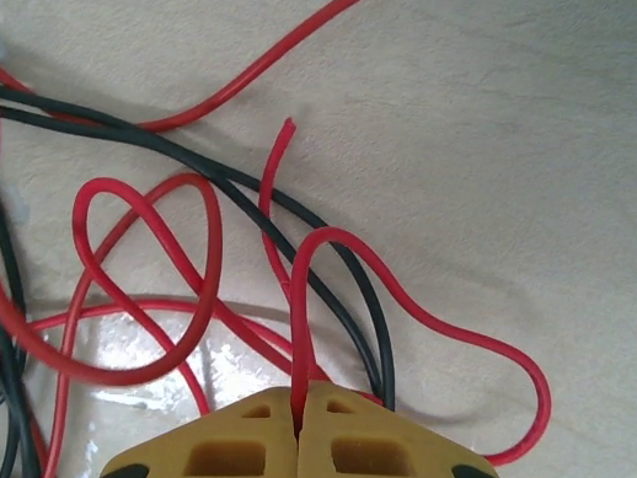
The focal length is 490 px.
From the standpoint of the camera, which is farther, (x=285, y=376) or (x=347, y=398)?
(x=285, y=376)

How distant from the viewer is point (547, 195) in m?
0.13

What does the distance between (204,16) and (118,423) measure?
4.71 inches

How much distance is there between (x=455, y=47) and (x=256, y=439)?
102 mm

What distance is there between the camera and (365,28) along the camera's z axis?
0.398ft

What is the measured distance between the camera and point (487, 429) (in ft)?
0.46

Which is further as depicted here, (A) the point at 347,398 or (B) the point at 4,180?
(B) the point at 4,180

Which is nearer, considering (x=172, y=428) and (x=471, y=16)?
(x=471, y=16)

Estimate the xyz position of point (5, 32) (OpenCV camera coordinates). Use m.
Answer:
(-0.084, -0.055, 0.125)

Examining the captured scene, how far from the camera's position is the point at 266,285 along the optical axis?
5.31 inches

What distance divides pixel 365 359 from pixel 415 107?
0.07 meters

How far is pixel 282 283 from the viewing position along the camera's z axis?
13.2 centimetres

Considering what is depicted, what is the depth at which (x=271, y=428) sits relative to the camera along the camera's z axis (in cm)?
7.4

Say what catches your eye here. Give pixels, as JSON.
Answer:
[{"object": "black cable", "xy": [240, 197]}]

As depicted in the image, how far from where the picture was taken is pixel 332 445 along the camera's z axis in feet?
0.23

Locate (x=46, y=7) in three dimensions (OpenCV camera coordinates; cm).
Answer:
(-7.2, -6.1, 12.3)

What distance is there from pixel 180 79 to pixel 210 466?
9.5cm

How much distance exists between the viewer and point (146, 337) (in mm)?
139
